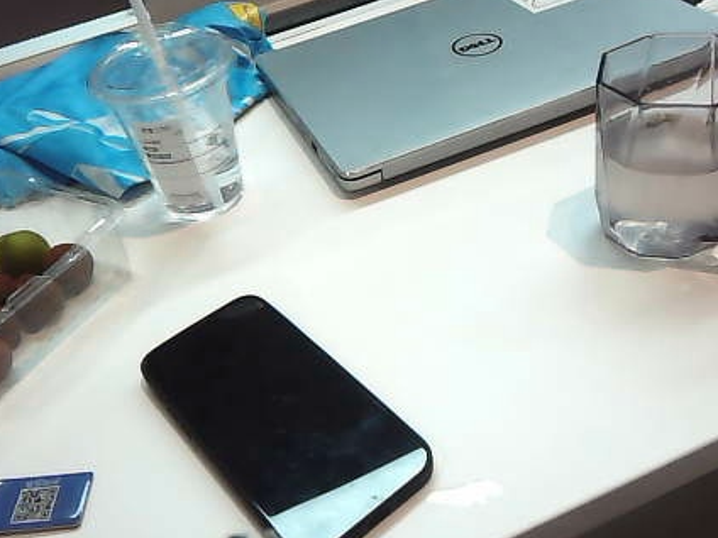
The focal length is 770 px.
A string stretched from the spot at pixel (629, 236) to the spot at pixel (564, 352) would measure 0.088 m.
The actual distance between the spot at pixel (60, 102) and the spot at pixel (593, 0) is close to 0.456 m.
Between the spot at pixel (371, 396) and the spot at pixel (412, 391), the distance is 0.023 m.
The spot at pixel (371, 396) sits 0.385 m from the camera.
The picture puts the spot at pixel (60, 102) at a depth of 0.633 m.
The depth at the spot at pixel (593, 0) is 0.656 m.
